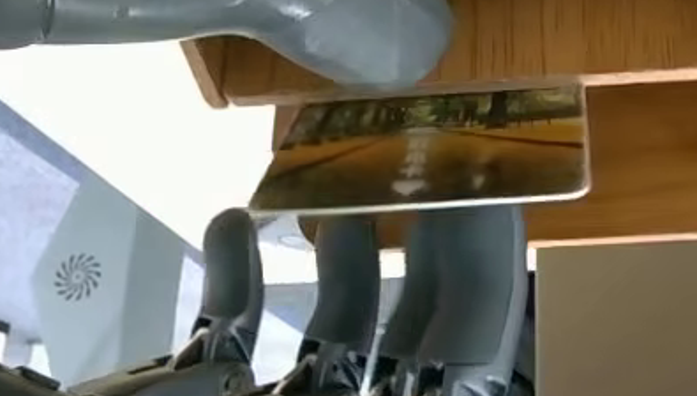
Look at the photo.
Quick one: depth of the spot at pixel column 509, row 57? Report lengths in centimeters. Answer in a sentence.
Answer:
The distance from the camera to the spot at pixel column 509, row 57 is 14.1 cm.
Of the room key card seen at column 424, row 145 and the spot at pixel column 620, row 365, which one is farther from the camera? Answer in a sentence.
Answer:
Of the spot at pixel column 620, row 365 and the room key card seen at column 424, row 145, the camera is farther from the spot at pixel column 620, row 365.
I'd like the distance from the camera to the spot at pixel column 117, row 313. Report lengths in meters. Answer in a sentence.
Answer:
The spot at pixel column 117, row 313 is at a depth of 1.407 m.
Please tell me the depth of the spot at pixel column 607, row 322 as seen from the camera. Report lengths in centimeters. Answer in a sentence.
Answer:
From where the picture was taken, the spot at pixel column 607, row 322 is about 27.0 cm away.
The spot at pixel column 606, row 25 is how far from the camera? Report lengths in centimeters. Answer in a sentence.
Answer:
Measured from the camera, the spot at pixel column 606, row 25 is 13.9 cm away.
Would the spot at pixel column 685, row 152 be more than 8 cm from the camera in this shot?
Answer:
yes
